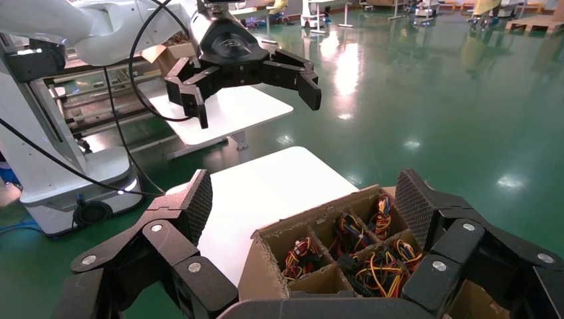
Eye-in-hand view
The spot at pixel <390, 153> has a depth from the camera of 2323mm.
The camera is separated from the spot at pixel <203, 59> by 315mm.
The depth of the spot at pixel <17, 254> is 1715mm.
